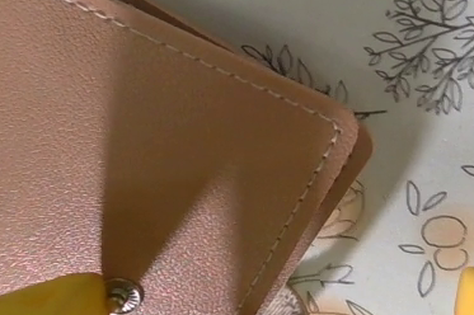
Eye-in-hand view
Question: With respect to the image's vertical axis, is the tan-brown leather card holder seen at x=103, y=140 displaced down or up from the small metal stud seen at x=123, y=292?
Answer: Up.

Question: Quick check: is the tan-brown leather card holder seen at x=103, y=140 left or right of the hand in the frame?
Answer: Left.

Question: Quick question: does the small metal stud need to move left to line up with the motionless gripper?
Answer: No.

